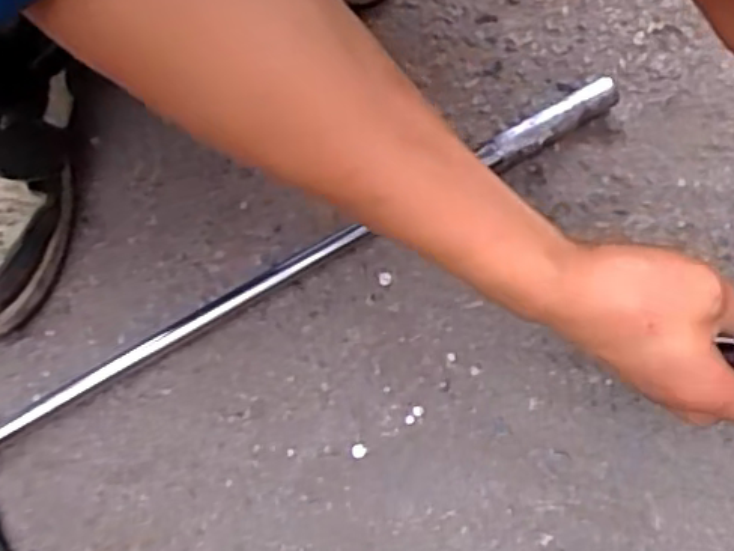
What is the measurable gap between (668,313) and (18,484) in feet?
1.28

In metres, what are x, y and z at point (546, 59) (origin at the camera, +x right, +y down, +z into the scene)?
(0.123, -0.146, 0.567)

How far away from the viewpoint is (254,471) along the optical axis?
516 millimetres

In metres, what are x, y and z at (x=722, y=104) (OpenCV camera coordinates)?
(0.243, -0.116, 0.556)

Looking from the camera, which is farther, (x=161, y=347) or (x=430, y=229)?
(x=161, y=347)

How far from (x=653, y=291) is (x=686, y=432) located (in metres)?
0.19

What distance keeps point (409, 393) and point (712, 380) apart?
208mm

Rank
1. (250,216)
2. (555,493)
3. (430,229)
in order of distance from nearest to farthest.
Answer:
1. (430,229)
2. (555,493)
3. (250,216)

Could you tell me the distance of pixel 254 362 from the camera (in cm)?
53.3

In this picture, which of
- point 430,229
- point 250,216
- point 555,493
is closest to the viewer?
point 430,229

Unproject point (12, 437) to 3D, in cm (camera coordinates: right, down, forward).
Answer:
(-20.8, 9.7, 51.8)

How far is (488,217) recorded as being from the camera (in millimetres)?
338

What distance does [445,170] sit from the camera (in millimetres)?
332

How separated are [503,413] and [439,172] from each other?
0.23 metres

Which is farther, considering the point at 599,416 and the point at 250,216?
the point at 250,216

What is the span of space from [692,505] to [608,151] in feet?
0.77

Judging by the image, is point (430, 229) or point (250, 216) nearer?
point (430, 229)

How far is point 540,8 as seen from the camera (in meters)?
0.57

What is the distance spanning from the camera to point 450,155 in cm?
33.4

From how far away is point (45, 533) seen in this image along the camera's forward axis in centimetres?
51.5

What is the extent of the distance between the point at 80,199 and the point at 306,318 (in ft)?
0.55

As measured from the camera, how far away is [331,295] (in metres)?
0.54

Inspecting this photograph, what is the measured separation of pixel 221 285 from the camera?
544 mm
